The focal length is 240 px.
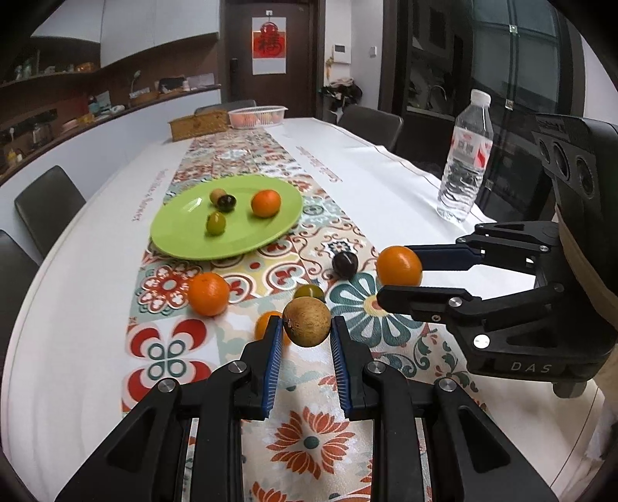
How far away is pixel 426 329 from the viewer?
0.638ft

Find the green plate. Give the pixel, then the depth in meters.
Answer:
[182,246], 0.256 meters

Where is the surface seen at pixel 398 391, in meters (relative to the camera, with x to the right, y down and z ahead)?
(0.030, 0.042, 0.065)

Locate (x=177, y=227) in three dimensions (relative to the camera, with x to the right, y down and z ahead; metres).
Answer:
(-0.180, -0.049, 0.296)

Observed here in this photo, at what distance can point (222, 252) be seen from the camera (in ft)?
0.78

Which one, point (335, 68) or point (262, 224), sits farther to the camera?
point (335, 68)

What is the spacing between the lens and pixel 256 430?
13.2cm

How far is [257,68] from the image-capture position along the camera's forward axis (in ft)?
5.54

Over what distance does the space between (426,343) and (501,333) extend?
12.0 centimetres

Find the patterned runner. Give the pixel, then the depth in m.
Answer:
(246, 270), 0.249 m

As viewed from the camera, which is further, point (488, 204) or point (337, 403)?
point (488, 204)

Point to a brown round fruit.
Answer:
[307, 323]

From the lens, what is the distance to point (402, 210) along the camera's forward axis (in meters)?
0.36

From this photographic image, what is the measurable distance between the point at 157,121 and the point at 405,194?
1.95 meters

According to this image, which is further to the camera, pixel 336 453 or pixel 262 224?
pixel 262 224

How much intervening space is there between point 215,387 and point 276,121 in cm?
107.4

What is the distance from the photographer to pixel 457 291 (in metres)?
0.10

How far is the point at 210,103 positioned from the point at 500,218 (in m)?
2.15

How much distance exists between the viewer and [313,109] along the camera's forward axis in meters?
2.08

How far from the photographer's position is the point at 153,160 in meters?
0.62
